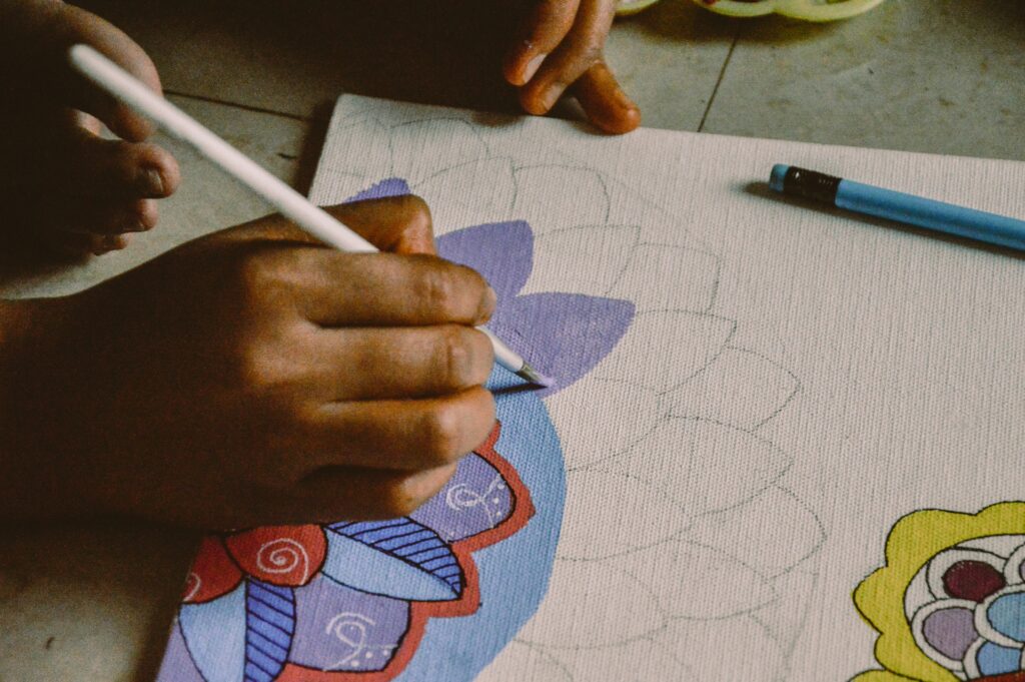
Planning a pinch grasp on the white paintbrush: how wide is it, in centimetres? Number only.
0.7
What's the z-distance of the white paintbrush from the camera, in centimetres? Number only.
44.3
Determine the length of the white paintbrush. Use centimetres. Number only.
17.0
